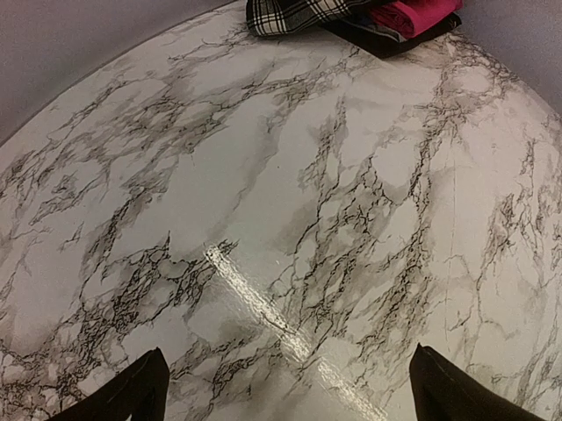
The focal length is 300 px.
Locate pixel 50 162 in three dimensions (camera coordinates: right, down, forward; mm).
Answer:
(-260, -59, 251)

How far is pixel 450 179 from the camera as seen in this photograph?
273 millimetres

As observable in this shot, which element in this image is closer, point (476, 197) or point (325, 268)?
point (325, 268)

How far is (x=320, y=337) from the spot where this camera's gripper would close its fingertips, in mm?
122

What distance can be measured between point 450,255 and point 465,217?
0.157 feet

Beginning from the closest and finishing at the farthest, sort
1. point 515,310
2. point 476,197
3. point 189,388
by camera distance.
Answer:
point 189,388 < point 515,310 < point 476,197

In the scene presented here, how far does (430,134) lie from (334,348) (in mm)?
245

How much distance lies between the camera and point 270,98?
29.7 cm

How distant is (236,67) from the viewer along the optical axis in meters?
0.32

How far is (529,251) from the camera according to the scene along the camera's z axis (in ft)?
0.80

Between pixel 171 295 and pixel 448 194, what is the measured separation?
0.27 m

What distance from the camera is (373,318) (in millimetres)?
214

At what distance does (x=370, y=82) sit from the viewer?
322mm

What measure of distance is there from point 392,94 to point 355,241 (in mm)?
195

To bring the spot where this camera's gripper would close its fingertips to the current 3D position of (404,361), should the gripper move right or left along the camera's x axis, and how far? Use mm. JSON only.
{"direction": "right", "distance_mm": 91}

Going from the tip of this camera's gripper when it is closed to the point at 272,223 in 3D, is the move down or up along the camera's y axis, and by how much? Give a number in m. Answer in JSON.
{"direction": "up", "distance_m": 0.048}

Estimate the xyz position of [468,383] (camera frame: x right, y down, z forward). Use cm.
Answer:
(5.0, 4.6, 6.2)

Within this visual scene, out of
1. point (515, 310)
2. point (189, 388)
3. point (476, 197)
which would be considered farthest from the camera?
point (476, 197)

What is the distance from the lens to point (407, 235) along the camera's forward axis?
0.24 metres

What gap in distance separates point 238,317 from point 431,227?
184 mm

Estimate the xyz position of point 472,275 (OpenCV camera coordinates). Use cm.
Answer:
(17.1, 5.4, 23.2)

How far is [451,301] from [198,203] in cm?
23.4

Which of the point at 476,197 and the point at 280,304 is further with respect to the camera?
the point at 476,197

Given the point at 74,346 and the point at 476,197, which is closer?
the point at 74,346

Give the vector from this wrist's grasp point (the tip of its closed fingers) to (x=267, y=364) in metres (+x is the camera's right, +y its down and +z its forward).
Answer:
(-0.015, 0.054, 0.103)

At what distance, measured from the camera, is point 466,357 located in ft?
0.66

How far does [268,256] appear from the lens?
0.23 meters
